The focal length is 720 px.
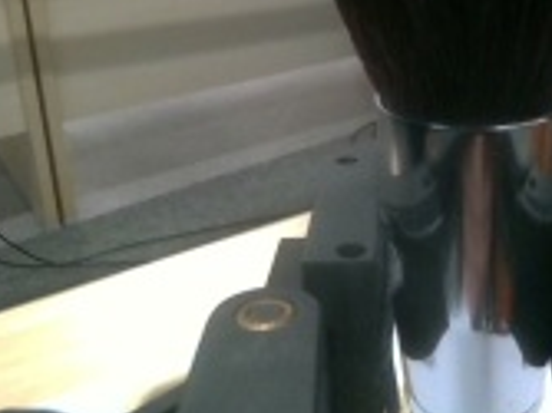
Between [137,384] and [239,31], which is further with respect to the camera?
[239,31]

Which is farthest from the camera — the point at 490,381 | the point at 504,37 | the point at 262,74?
the point at 262,74

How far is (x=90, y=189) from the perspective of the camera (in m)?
1.730

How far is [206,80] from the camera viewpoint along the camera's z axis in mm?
1646

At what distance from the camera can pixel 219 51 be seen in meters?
1.621

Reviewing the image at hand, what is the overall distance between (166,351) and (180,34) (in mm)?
1235

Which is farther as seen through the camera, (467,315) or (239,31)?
(239,31)

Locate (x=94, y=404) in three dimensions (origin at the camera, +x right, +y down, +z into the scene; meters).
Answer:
(-0.085, 0.095, 0.371)

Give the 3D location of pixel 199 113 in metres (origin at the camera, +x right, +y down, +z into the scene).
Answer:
(-0.200, -0.255, 2.008)

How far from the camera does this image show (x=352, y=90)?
84.70 inches

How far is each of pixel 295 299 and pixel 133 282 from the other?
0.411 meters

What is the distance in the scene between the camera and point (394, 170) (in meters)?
0.083

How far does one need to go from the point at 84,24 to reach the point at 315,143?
0.729 meters

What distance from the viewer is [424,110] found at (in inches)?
3.01

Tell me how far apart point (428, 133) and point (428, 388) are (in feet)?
0.121

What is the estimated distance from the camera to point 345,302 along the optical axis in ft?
0.253

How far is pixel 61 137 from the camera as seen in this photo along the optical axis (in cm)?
152.9

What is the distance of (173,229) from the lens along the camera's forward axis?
5.324ft

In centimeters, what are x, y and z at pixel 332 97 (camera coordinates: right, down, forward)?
(17.1, -32.5, 212.2)

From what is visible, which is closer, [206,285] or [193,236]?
[206,285]

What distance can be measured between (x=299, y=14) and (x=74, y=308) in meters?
1.344

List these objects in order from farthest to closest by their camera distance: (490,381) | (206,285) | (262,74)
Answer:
(262,74), (206,285), (490,381)
